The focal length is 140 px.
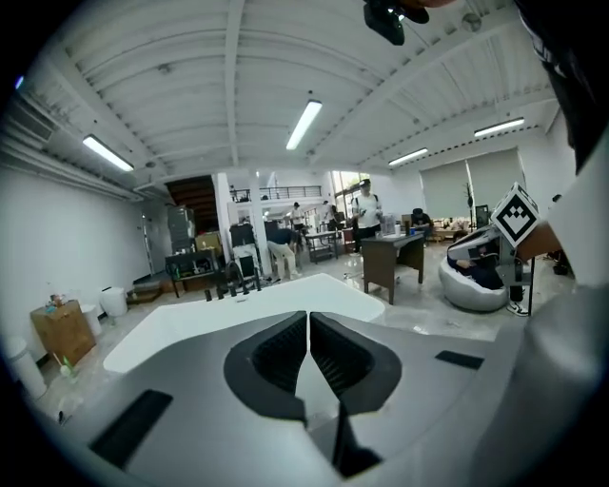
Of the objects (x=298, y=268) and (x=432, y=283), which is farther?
(x=298, y=268)

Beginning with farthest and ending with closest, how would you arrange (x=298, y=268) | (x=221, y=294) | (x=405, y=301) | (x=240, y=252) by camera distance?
(x=298, y=268), (x=240, y=252), (x=405, y=301), (x=221, y=294)

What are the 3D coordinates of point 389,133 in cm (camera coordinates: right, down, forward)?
(180.3, -235.3, 240.0)

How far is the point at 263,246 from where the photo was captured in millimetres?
3225

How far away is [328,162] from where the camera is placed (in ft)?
12.26

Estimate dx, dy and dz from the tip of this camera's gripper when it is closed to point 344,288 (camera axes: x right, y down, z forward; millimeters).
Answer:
(258, 263, 827)

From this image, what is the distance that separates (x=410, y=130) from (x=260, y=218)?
3887 mm

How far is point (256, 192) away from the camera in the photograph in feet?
10.22

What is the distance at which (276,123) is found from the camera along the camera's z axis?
194.6 centimetres

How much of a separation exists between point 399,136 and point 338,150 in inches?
58.82

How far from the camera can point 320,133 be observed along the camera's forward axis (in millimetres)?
2419

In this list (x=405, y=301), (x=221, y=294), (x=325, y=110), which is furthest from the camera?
(x=325, y=110)

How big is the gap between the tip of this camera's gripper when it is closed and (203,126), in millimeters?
2806

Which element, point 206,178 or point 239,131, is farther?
point 206,178

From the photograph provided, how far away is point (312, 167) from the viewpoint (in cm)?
356.2

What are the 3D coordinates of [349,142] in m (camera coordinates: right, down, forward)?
(0.988, -2.275, 2.796)

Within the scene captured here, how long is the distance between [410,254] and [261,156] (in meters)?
3.55

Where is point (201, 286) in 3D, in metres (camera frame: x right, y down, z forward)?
(-2.357, 1.002, 2.745)

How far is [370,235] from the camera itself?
221.3 cm

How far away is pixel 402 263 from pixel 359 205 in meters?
1.13

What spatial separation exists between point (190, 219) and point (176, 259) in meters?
1.23

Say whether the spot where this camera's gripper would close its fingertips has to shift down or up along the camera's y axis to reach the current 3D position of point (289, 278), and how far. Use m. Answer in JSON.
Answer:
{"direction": "down", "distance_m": 0.663}

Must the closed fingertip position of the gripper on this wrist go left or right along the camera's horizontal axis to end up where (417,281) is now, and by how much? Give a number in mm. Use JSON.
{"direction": "right", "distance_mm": 1626}

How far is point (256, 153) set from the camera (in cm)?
281.5

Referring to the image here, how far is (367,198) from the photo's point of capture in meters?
2.15

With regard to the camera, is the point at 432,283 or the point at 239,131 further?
the point at 239,131

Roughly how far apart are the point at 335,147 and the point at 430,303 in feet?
11.54
